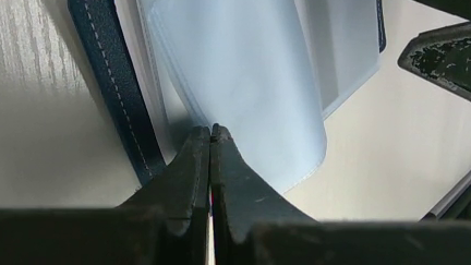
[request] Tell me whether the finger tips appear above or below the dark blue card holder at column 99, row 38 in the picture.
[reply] below
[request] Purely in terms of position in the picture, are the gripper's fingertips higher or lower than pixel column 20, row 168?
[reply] higher
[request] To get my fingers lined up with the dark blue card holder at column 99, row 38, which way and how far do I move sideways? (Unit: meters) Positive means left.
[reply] +0.031
